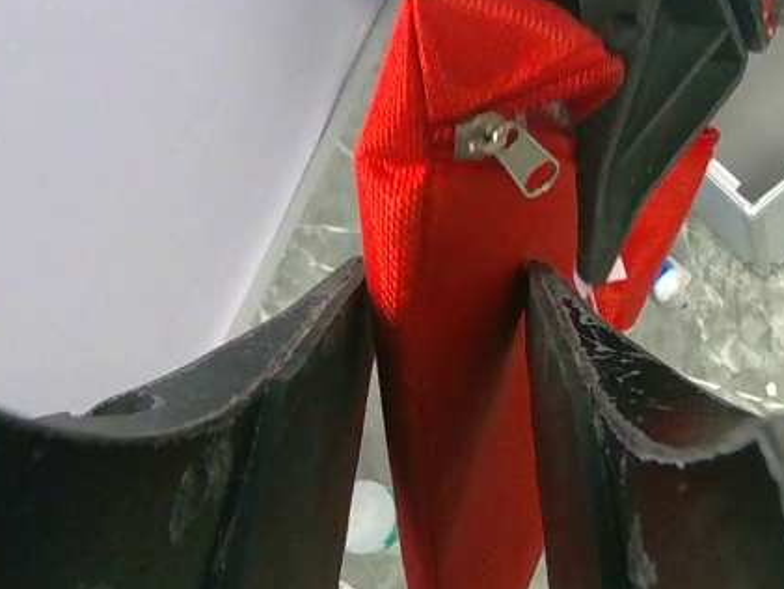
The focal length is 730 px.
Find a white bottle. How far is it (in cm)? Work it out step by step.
Location: (373, 532)
Opposite edges: (370, 552), (378, 484)
Span in pixels = √((378 − 370)² + (552 − 484)²) = 68 px
Actual span ≈ 4.3 cm
Distance = focal length × actual span / span in pixels = 730 × 4.3 / 68 = 46.2 cm
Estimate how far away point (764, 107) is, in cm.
57.4
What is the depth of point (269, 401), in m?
0.079
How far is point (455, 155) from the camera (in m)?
0.121
